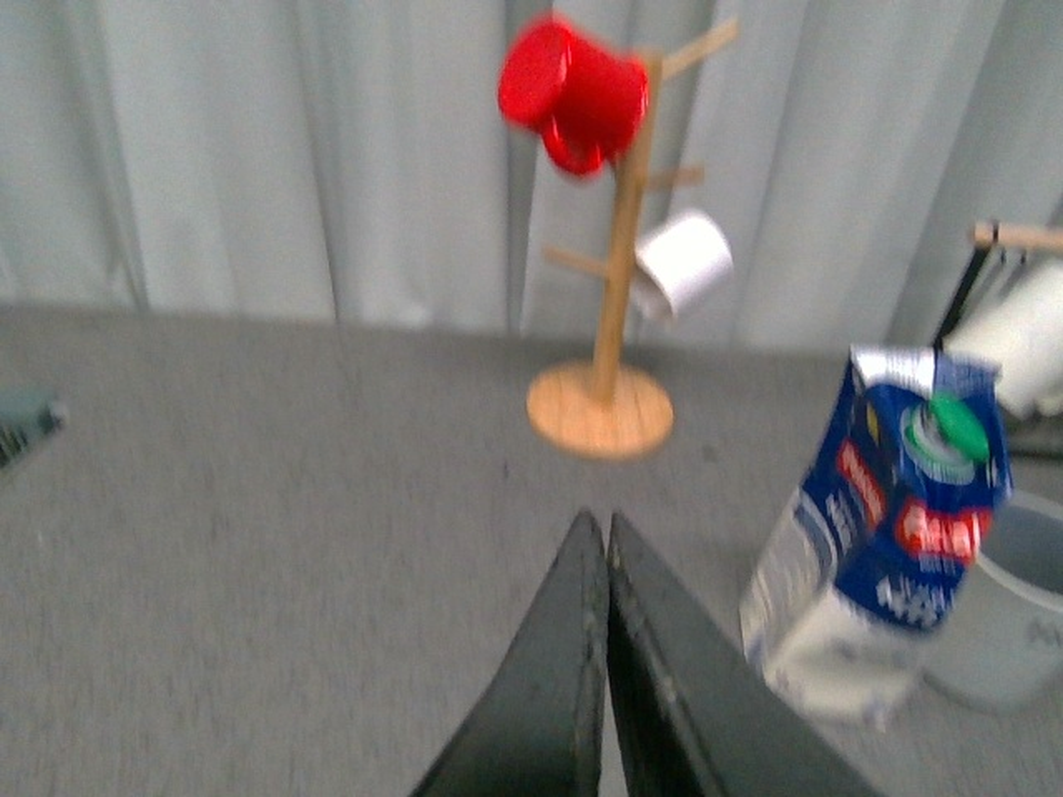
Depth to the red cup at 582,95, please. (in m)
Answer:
It's roughly 0.391 m from the lens.
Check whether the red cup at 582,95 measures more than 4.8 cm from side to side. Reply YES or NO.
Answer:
YES
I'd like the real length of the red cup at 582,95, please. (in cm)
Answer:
I'd say 9.3 cm.
